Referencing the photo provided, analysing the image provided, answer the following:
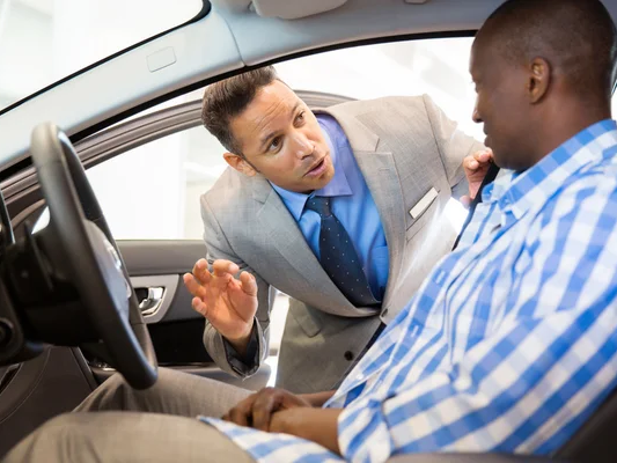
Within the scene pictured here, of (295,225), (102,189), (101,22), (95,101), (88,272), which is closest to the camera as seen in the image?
(88,272)

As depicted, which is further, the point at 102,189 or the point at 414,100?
the point at 102,189

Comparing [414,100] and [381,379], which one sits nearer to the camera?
[381,379]

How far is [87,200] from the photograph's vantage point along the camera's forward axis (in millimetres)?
1206

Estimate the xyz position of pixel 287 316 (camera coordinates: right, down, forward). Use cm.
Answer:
(-6, 24, 217)

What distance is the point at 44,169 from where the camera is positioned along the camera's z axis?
0.95 metres

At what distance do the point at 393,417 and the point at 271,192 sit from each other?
1.01 metres

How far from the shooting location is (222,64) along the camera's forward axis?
1441mm

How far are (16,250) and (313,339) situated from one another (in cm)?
104

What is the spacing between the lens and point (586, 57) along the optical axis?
3.52 ft

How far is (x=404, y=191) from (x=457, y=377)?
952mm

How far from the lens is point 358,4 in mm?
1423

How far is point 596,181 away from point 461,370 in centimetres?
31

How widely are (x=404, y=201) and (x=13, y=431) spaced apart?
1.09 meters

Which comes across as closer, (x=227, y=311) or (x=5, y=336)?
(x=5, y=336)

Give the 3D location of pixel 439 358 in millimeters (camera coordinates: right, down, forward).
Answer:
(187, 182, 1085)

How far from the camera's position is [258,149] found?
178 centimetres

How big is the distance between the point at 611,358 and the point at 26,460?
0.73 metres

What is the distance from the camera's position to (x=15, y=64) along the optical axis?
5733 millimetres

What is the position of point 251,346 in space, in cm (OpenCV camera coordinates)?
(-13, 27, 180)

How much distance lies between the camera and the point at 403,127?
6.30 feet

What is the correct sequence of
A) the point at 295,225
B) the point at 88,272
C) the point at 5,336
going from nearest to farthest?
the point at 88,272, the point at 5,336, the point at 295,225

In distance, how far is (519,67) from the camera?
109 centimetres
